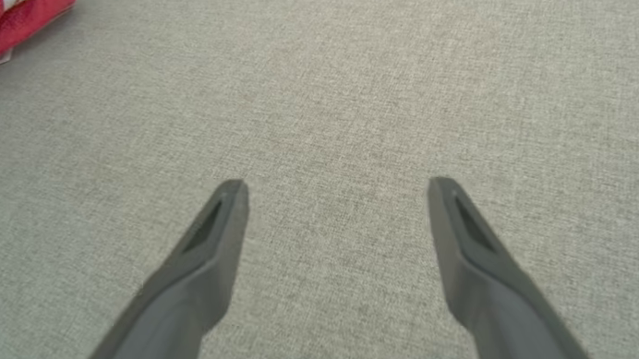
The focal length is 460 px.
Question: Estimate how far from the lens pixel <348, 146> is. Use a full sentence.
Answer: The estimated depth of pixel <348, 146> from the camera is 0.221 metres.

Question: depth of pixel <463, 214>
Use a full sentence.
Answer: The distance from the camera to pixel <463, 214> comes out to 0.096 metres.

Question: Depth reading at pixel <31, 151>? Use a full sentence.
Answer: As far as I can tell, pixel <31, 151> is 0.265 metres from the camera.

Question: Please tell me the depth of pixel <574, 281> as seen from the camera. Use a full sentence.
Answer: From the viewpoint of this photo, pixel <574, 281> is 0.164 metres away.

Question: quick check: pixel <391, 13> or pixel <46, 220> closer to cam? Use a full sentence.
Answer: From the camera's viewpoint, the closer of pixel <391, 13> and pixel <46, 220> is pixel <46, 220>.

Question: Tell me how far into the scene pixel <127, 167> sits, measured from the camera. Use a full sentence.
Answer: Seen from the camera, pixel <127, 167> lies at a depth of 0.242 metres.

